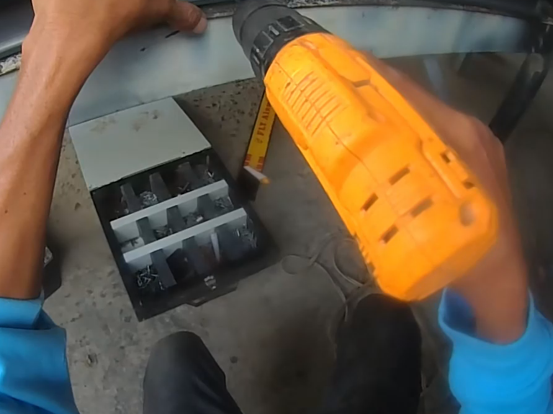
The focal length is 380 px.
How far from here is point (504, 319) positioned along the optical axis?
0.169 meters

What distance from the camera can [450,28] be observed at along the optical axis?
424 mm

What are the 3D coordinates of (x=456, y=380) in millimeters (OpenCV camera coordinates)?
(144, 125, 246)

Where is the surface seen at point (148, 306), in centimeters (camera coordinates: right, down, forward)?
(-29.4, 23.3, 82.9)

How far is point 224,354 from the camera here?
86.7 cm

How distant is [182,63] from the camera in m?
0.300

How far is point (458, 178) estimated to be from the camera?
0.114 meters

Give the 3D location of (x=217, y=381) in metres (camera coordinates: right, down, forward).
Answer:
(-0.088, 0.284, 0.568)

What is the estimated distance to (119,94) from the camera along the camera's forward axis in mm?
291

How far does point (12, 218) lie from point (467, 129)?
0.238 metres

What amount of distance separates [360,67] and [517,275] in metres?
0.124

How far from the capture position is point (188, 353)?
590 millimetres

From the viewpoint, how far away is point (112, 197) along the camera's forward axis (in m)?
1.001

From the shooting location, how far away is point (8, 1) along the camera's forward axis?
19.1cm

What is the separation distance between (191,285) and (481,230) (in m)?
0.851
